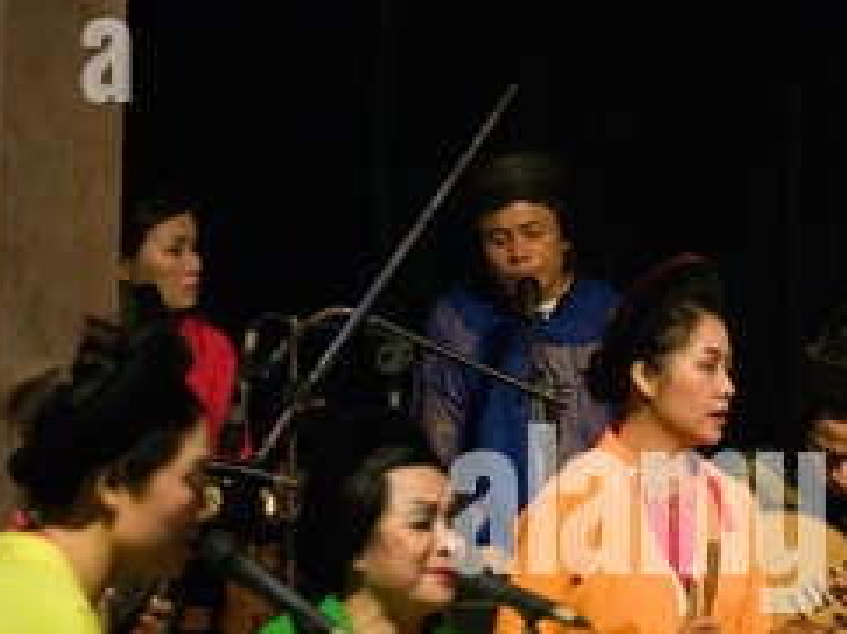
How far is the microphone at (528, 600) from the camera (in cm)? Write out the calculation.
Opposite edges: (455, 573), (586, 628)
Physical size across the view ~ 24.2 cm
Apparent size = sqrt((586 - 455)**2 + (628 - 573)**2) = 142 px
Focal length ~ 4370 px
Distance = focal length * physical size / apparent size = 4370 * 24.2 / 142 = 744.7 cm
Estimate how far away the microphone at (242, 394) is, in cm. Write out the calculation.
Opposite edges: (246, 327), (240, 459)
Physical size across the view ~ 36.3 cm
Apparent size = sqrt((246 - 240)**2 + (459 - 327)**2) = 132 px
Distance = focal length * physical size / apparent size = 4370 * 36.3 / 132 = 1201.8 cm
